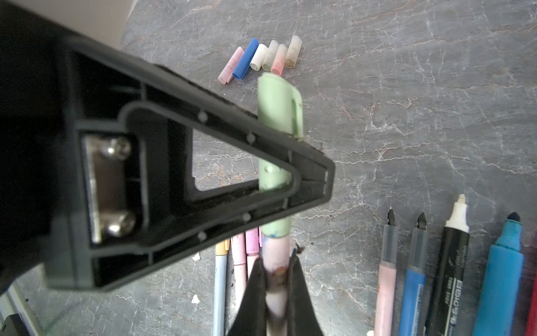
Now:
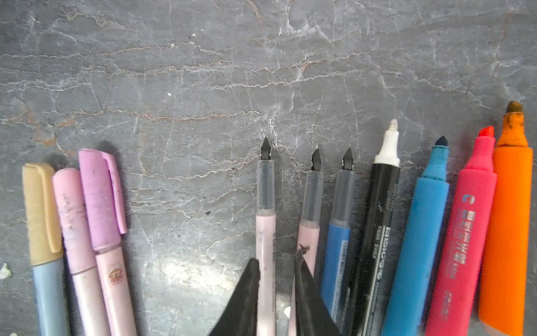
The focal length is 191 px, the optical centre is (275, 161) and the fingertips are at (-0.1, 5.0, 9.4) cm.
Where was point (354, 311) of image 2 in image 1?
out of view
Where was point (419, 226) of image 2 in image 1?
[493, 286]
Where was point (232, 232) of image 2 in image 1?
[328, 260]
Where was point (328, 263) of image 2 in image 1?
[407, 301]
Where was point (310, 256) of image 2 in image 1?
[389, 292]
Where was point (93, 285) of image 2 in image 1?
[244, 274]
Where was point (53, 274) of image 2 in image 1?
[224, 262]
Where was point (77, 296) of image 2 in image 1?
[235, 278]
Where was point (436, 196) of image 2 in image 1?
[510, 263]
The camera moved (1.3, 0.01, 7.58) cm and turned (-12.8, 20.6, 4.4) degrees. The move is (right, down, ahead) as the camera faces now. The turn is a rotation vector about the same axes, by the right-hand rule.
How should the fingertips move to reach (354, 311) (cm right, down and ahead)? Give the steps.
Match in image 1: out of view, so can't triangulate
Depth ≈ 10.3 cm
Right of the camera ≈ 4.3 cm
Down from the camera ≈ 7.6 cm
Offset = (right, down, depth) - fingertips = (4.3, 7.6, 10.3) - (-0.1, 5.0, 9.4) = (4.4, 2.6, 0.9) cm
Between the fingers? no
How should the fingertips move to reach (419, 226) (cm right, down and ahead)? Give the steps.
Match in image 1: (493, 286)
Lens distortion: small
With the camera's turn undone = (493, 286) rotated by (12.8, -20.6, -4.4) degrees = (371, 201)
Parallax in x = 371 - 419 = -48 px
Pixels from centre = 371 - 275 = 96 px
Depth = (focal length · move right - pixels from centre · move ahead) / parallax = (191 · 1.3 - 96 · 7.58) / (-48) = (248.3 - 727.68) / (-48) = -479.38 / (-48) = 10.0 cm
Right of the camera ≈ 7.6 cm
Down from the camera ≈ 3.2 cm
Offset = (right, down, depth) - fingertips = (7.6, 3.2, 10.0) - (-0.1, 5.0, 9.4) = (7.7, -1.8, 0.6) cm
Between the fingers? no
